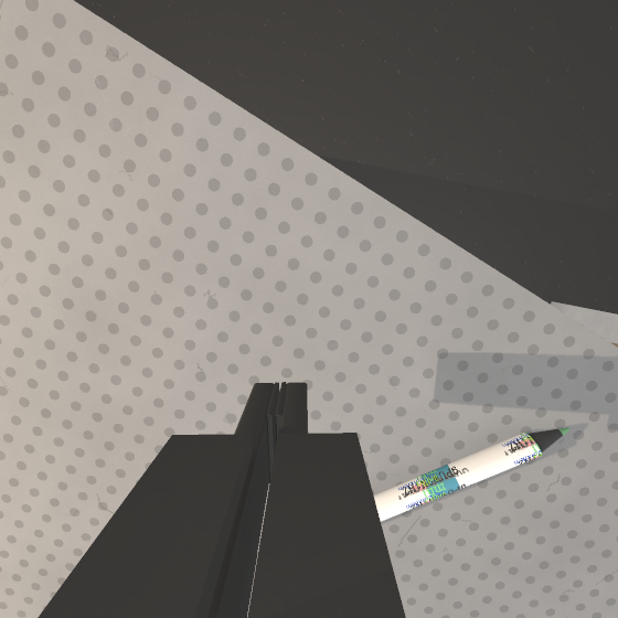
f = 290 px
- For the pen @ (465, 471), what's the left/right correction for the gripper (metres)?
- Right: 0.082 metres.
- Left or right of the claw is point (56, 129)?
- Left.
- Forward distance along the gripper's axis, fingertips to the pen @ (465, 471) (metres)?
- Roughly 0.025 metres.
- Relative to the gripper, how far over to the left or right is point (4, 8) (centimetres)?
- Left: 10.8 centimetres.
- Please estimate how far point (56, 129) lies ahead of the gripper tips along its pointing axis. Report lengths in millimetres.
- Roughly 40 millimetres.
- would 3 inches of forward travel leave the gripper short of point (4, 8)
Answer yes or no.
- No.
